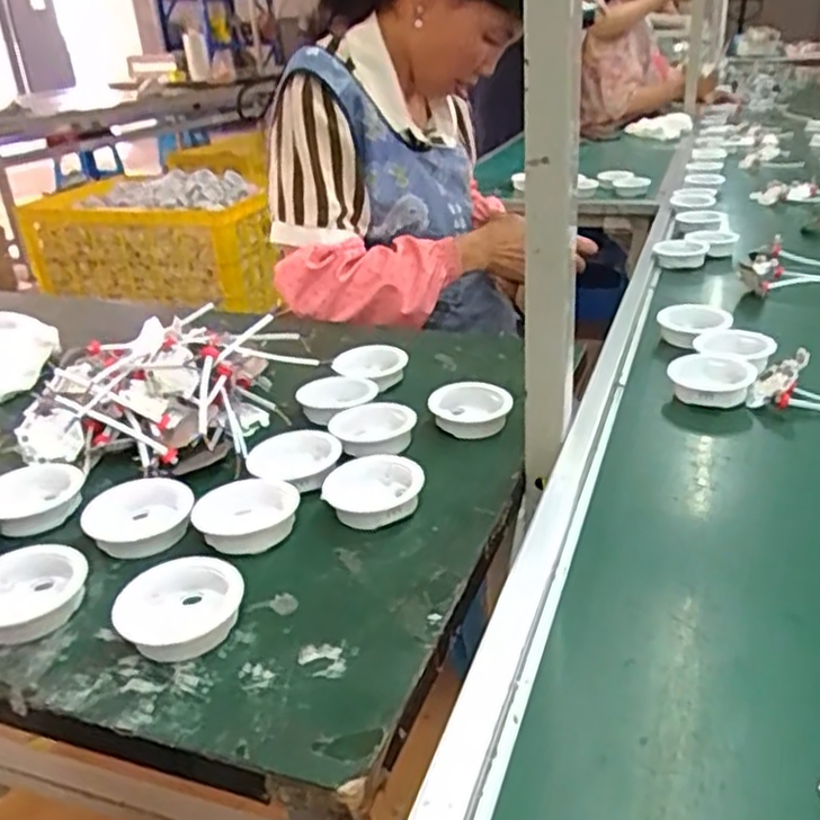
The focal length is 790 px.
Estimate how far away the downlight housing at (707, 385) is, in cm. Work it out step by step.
Endpoints: (666, 368), (756, 380)
Physical size ~ 8.2 cm
Size in the image = sqrt((756 - 666)**2 + (380 - 368)**2) = 91 px
Distance = focal length * physical size / size in the image = 790 * 8.2 / 91 = 71.2 cm
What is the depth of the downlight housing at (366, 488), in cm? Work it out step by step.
Endpoints: (321, 488), (422, 488)
Physical size ~ 7.5 cm
Size in the image = 422 - 321 = 101 px
Distance = focal length * physical size / size in the image = 790 * 7.5 / 101 = 58.7 cm
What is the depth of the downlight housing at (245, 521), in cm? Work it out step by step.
Endpoints: (191, 517), (296, 517)
Physical size ~ 7.8 cm
Size in the image = 296 - 191 = 105 px
Distance = focal length * physical size / size in the image = 790 * 7.8 / 105 = 58.7 cm
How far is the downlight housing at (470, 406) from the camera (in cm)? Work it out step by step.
Endpoints: (427, 404), (513, 404)
Physical size ~ 7.7 cm
Size in the image = 513 - 427 = 86 px
Distance = focal length * physical size / size in the image = 790 * 7.7 / 86 = 70.7 cm
